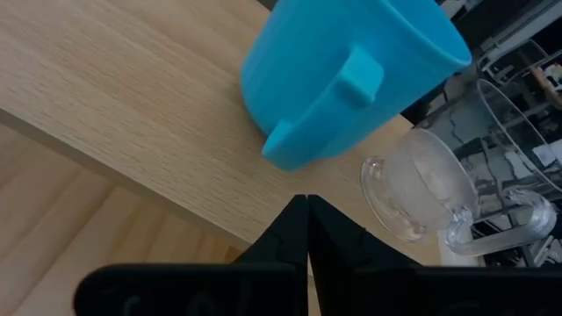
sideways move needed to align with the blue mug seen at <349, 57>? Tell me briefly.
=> 1.5 centimeters right.
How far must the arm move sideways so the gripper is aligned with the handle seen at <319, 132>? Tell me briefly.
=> Roughly 0.4 centimeters right.
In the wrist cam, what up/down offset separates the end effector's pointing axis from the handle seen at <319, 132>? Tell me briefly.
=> Approximately 2.7 centimeters up.
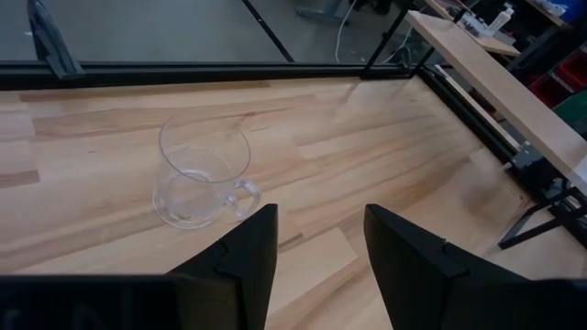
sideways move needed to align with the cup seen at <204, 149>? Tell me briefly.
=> 11.4 centimeters left.
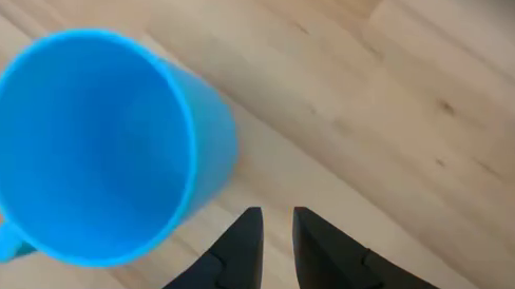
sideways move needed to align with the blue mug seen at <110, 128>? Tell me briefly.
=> 8.8 centimeters left.
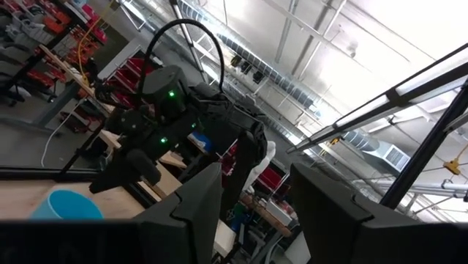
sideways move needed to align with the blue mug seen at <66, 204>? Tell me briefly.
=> 27.4 centimeters left.
